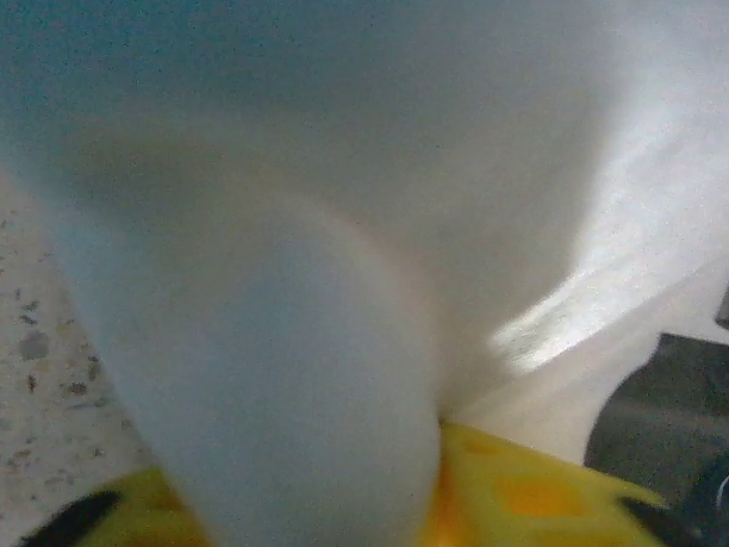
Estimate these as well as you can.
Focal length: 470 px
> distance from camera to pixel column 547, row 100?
about 3.3 inches
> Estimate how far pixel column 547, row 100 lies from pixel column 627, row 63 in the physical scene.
about 0.7 inches
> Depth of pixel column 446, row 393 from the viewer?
about 3.7 inches
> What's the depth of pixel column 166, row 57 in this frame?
about 2.6 inches
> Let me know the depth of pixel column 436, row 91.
about 3.1 inches
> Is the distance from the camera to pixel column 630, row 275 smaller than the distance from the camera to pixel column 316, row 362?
no
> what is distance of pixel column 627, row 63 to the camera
about 3.4 inches
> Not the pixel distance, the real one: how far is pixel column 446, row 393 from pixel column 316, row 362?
about 1.3 inches
